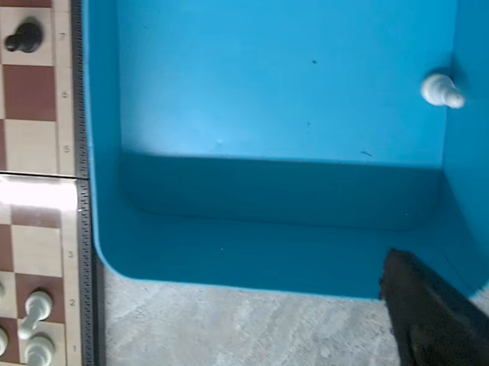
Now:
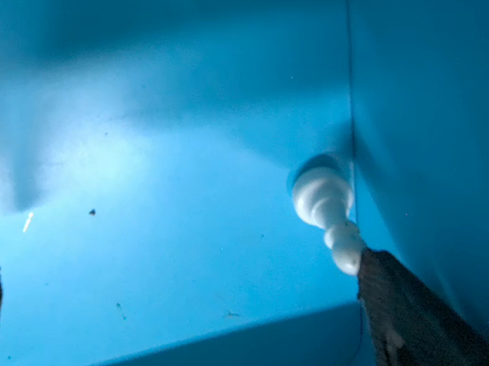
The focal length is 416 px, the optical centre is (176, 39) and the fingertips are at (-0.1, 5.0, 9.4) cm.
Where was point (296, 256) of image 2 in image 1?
[409, 128]
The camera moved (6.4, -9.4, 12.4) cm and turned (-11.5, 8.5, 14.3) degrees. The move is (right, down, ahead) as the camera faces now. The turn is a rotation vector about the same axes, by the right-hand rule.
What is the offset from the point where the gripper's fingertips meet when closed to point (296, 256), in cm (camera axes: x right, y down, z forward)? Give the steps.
Match in image 1: (409, 128)
Lens distortion: small
Without the rotation = (409, 128) rotated by (11.5, -8.5, -14.3) degrees = (336, -7)
Parallax in y = -7 − 256 = -263 px
Pixels from centre = -7 − 39 = -46 px
Depth = (focal length × move down − pixels from centre × move ahead) ÷ parallax = (416 × (-9.4) − (-46) × 12.4) ÷ (-263) = (-3910.4 − (-570.4)) ÷ (-263) = -3340 ÷ (-263) = 12.7 cm
Right of the camera ≈ 3.6 cm
Down from the camera ≈ 6.2 cm
From the fingertips = (right, down, depth) − fingertips = (3.6, 6.2, 12.7) − (-0.1, 5.0, 9.4) = (3.7, 1.2, 3.3) cm
Between the fingers? no
